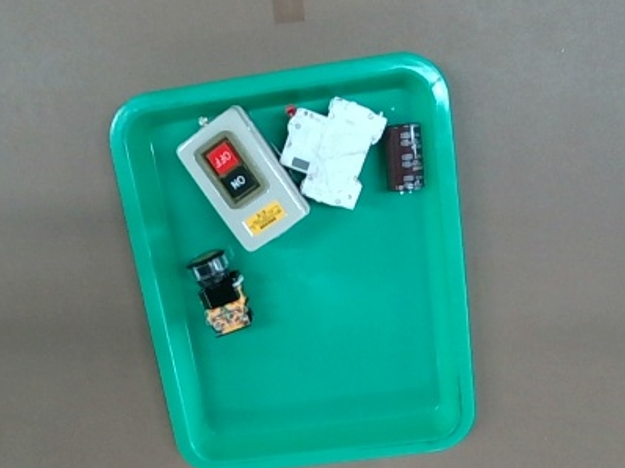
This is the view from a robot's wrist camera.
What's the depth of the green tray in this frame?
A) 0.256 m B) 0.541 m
B)

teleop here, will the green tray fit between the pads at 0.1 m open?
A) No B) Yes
A)

